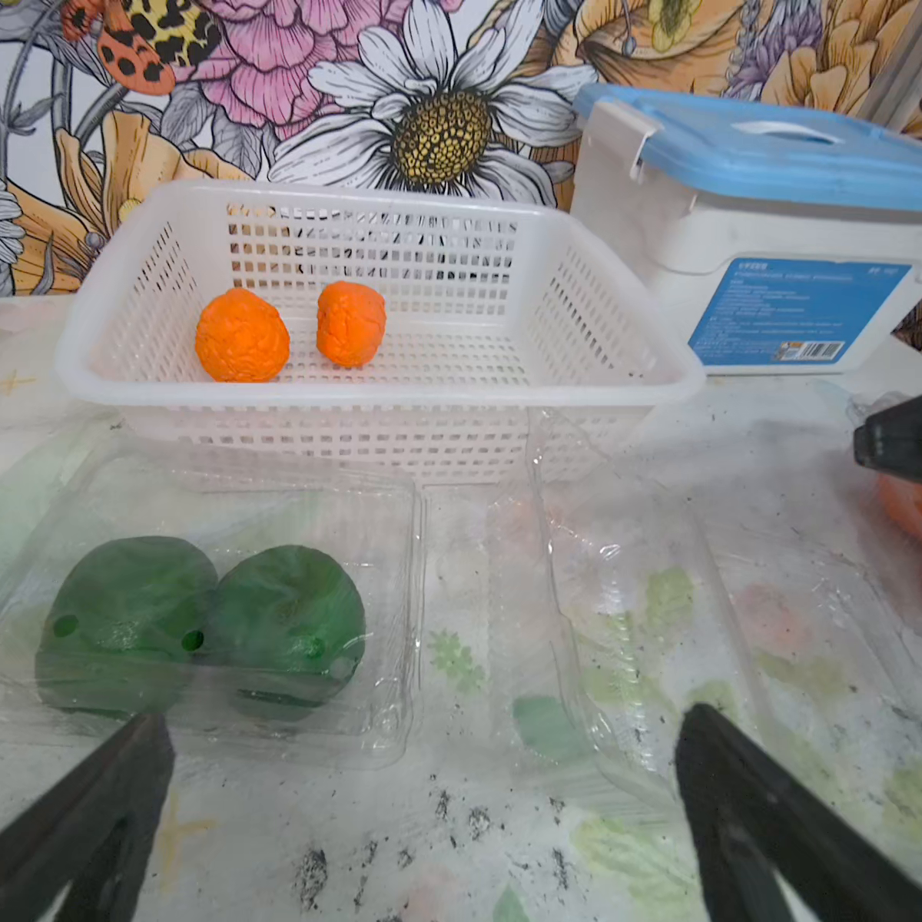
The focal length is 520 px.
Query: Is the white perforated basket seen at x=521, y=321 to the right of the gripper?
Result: Yes.
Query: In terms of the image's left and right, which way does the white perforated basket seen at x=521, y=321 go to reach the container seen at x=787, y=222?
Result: right
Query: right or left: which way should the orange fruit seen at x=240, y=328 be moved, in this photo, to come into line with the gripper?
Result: right
